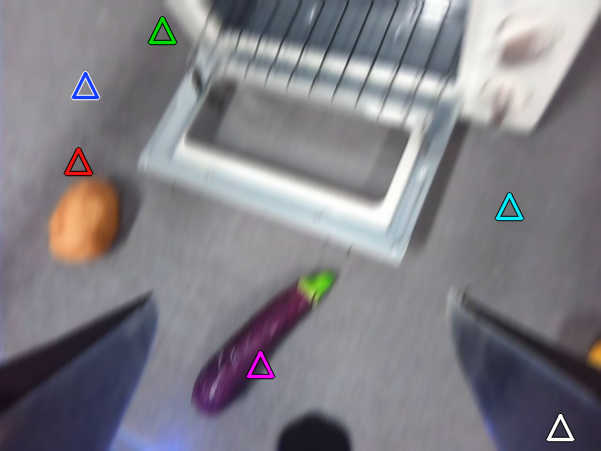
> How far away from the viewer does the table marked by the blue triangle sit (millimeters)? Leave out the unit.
549
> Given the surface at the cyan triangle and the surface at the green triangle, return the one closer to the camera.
surface at the cyan triangle
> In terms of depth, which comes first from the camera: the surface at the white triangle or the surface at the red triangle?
surface at the white triangle
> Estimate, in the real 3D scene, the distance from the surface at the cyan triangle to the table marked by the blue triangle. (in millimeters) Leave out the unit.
524
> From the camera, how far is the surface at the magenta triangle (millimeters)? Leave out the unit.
415
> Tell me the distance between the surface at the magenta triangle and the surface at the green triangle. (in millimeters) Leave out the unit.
430
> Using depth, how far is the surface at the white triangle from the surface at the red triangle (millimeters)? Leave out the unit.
560
